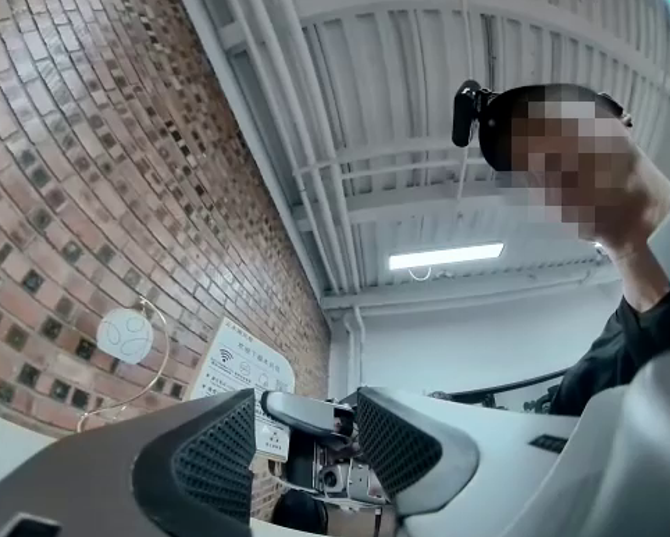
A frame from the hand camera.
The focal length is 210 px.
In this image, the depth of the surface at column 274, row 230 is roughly 5 feet.
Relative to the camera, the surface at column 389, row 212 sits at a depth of 7 feet.
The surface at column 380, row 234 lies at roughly 8 feet from the camera.
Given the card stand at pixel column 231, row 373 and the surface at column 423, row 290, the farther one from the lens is the surface at column 423, row 290.
